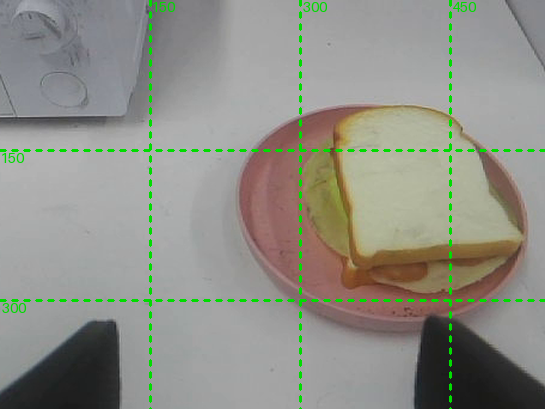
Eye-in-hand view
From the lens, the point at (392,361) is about 38.5 cm away.
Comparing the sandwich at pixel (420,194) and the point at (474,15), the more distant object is the point at (474,15).
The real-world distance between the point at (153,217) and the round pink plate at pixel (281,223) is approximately 9.9 cm.
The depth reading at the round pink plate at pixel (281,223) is 45.8 cm.
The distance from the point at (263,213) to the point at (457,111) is 22.2 cm.
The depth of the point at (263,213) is 46.1 cm.
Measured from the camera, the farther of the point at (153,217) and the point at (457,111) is the point at (457,111).
